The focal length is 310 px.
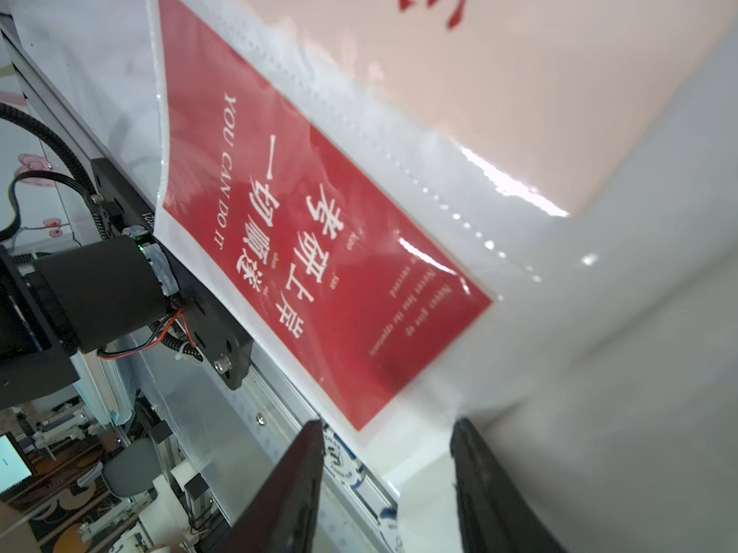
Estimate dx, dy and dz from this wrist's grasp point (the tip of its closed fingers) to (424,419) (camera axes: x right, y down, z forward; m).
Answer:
(0.012, -0.004, 0.006)

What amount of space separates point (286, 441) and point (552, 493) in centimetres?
18.1

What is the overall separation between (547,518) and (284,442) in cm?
18.2

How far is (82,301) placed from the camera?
0.615 ft

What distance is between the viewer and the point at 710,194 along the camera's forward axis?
4.3cm

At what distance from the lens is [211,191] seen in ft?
0.43

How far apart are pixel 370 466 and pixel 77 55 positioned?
0.971 ft

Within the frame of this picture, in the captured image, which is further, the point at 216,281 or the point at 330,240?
the point at 216,281

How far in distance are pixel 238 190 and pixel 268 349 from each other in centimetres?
7.1

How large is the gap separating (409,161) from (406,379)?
6.4 cm

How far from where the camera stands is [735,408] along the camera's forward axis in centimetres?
5.3

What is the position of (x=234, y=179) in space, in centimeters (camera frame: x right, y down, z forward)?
(-5.0, -3.4, 11.7)

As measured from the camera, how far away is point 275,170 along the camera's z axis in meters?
0.10

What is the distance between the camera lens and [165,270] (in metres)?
0.21

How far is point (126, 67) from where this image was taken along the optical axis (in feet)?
0.56

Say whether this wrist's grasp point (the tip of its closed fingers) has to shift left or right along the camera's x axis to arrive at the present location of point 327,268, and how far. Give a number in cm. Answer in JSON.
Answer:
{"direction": "left", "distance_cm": 1.9}

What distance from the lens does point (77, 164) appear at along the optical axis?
0.26 m

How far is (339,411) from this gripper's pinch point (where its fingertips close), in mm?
42

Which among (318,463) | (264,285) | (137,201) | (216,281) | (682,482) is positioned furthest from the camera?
(137,201)

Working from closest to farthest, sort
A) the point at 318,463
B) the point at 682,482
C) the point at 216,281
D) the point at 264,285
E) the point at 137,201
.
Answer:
the point at 682,482, the point at 318,463, the point at 264,285, the point at 216,281, the point at 137,201

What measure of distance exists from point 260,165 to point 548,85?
0.09 metres

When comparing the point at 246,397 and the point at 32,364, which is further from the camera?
the point at 246,397

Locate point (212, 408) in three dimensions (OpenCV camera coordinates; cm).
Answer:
(-15.6, 12.3, 32.4)

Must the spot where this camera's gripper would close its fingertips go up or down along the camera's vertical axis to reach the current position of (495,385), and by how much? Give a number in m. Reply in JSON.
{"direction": "up", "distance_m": 0.020}

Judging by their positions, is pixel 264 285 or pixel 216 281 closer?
pixel 264 285

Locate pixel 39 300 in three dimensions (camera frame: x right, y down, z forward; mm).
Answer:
(-175, 12, 176)

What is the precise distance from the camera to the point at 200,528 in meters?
0.67
